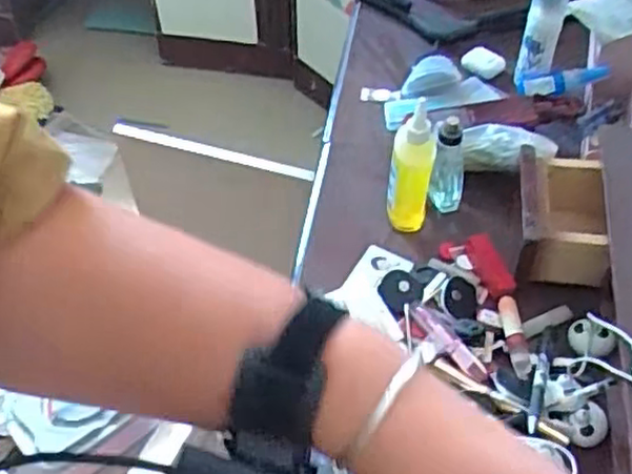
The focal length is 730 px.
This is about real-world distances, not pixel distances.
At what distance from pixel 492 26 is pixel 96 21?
1.540 metres

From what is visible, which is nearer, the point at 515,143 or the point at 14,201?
the point at 14,201

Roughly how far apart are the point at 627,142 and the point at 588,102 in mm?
155

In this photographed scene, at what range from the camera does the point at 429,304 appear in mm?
761

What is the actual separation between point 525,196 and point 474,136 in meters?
0.108

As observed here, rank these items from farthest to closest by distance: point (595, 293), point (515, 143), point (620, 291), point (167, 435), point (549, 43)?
point (167, 435), point (549, 43), point (515, 143), point (595, 293), point (620, 291)

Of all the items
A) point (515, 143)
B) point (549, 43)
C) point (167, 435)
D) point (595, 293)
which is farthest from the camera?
point (167, 435)

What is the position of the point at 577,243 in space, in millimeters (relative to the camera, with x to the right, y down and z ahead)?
(262, 6, 723)

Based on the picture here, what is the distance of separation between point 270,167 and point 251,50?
1123mm

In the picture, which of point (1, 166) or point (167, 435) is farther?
point (167, 435)

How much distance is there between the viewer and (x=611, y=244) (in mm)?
686

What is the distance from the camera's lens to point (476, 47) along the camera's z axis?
1016 mm

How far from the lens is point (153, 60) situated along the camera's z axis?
2.229 meters

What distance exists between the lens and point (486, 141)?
0.824 metres

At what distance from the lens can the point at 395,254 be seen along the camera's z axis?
2.628 ft

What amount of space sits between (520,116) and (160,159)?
0.468 m

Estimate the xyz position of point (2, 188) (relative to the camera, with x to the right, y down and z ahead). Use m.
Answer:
(-0.134, -0.021, 0.314)

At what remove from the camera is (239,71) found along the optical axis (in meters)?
2.081

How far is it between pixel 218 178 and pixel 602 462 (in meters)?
0.585

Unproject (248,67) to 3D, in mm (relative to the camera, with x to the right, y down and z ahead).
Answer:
(-188, -475, 2063)

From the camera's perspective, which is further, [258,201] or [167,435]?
[167,435]

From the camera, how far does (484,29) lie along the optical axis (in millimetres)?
1023

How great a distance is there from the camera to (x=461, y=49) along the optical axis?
41.06 inches
